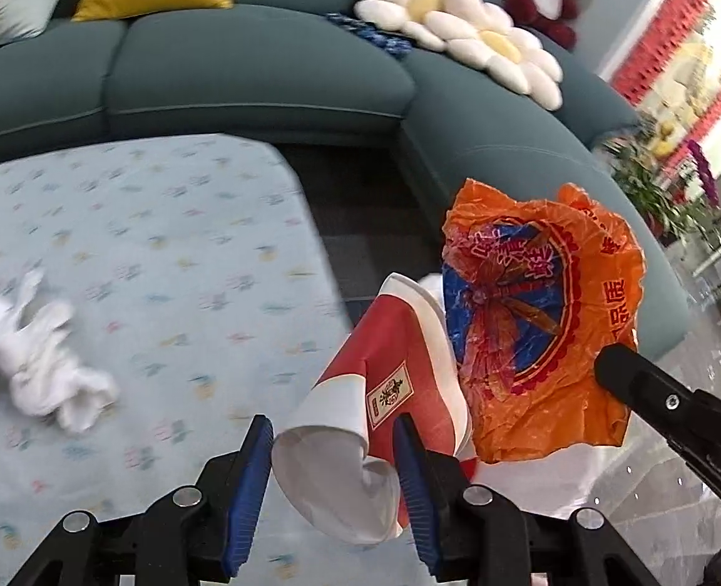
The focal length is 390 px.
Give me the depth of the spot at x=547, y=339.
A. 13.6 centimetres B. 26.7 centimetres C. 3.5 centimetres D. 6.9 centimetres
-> A
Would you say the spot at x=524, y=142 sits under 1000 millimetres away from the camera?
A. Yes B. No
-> A
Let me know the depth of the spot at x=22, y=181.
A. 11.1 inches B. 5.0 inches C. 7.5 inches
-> A
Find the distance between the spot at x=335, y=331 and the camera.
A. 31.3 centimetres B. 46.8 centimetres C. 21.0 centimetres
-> A
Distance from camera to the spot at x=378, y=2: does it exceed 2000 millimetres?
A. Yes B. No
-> B
